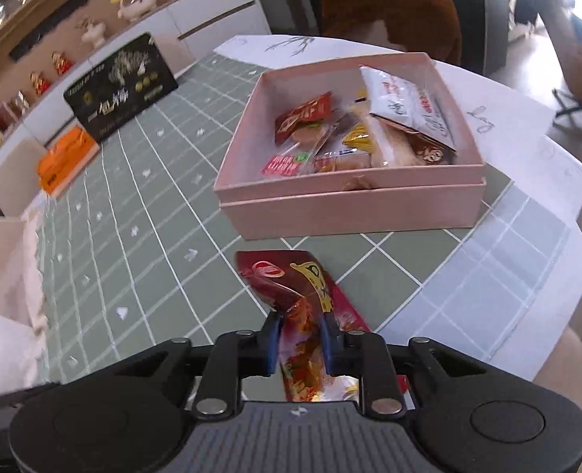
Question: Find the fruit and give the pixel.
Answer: can't see any fruit

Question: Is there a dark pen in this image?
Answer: no

Question: What's the z-distance of the pink box at (346,211) from the camera? (in inches)
Answer: 8.5 inches

